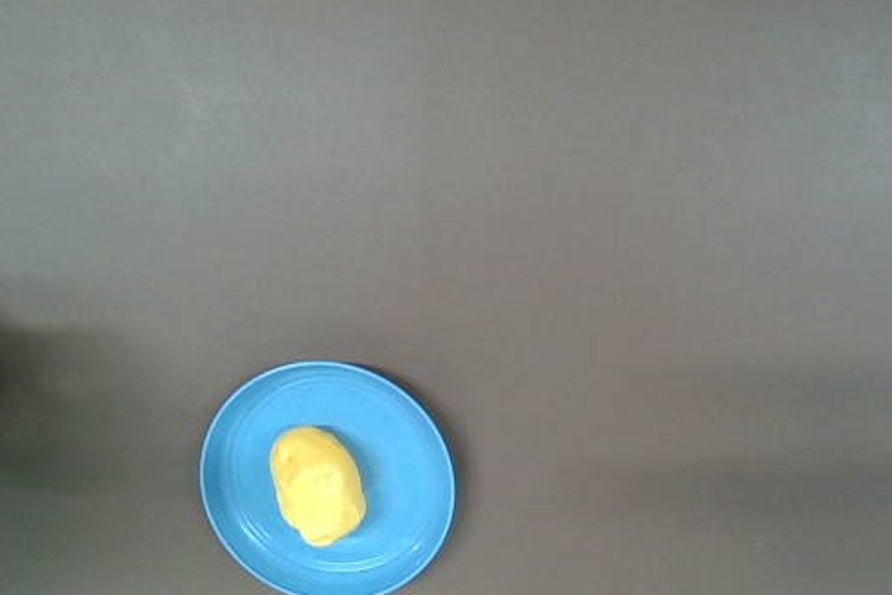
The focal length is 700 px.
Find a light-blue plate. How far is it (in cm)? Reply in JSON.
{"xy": [397, 446], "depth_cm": 54.0}
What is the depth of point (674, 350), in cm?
52.5
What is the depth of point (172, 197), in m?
0.515
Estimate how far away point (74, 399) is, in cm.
55.2
